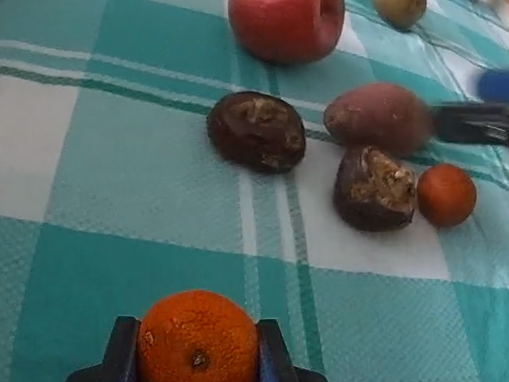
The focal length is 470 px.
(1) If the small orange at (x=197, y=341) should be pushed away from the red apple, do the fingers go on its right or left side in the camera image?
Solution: Right.
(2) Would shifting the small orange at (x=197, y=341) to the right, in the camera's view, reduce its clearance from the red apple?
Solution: Yes.
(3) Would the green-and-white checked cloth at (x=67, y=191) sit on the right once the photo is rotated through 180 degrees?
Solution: Yes.
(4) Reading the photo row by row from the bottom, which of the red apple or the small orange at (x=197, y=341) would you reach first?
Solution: The small orange.
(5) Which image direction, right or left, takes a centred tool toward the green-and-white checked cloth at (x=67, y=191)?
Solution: Left.
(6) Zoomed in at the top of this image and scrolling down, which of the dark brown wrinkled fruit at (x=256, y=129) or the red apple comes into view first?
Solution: The red apple.
